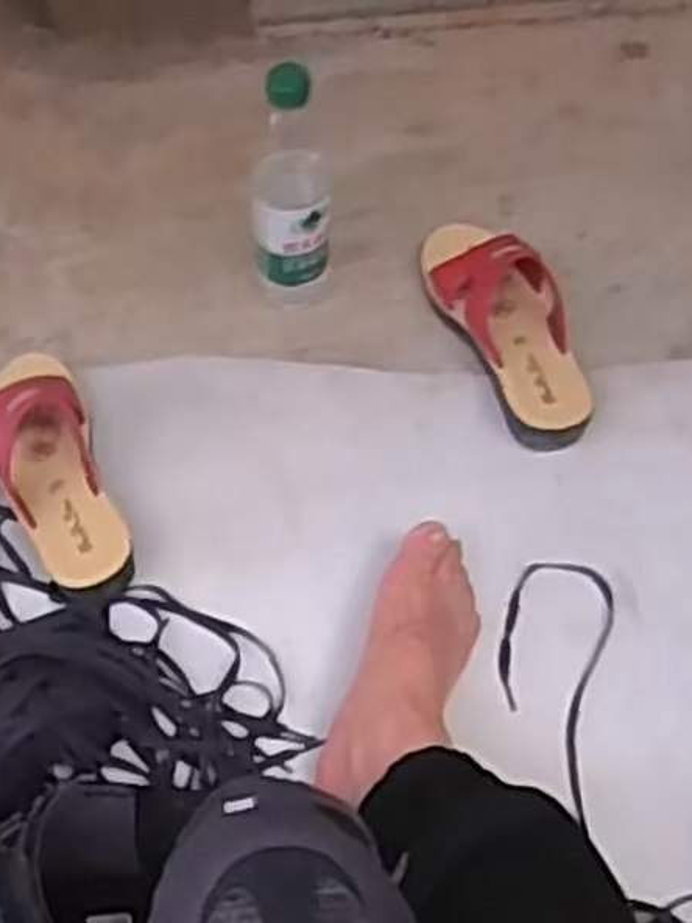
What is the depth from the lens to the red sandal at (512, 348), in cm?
93.4
